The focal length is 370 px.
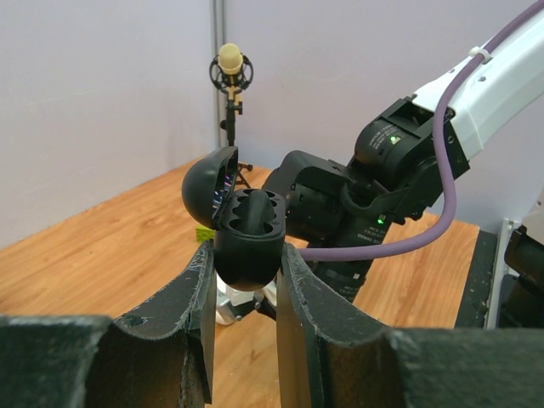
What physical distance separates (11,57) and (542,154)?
3.101 feet

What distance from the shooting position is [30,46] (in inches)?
23.02

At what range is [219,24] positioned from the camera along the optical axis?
0.927 m

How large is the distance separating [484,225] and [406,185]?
0.628 metres

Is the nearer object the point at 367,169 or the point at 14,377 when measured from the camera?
the point at 14,377

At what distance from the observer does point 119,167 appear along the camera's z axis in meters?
0.807

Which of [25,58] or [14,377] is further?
[25,58]

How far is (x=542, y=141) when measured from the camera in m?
0.697

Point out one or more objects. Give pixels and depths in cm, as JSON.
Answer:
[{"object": "black charging case", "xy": [250, 246], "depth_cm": 11.5}]

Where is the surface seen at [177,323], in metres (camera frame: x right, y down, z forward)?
(-0.019, 0.024, 0.071)

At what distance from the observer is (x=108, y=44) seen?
2.306 ft

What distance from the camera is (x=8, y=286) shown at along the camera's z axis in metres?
0.546

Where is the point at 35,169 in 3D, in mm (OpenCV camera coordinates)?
(-435, -63, 648)

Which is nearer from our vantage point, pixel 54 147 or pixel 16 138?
pixel 16 138

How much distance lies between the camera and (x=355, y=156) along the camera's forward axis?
0.336 meters

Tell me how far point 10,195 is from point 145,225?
0.786ft

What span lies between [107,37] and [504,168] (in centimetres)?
82.4

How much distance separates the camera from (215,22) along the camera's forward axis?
36.51 inches
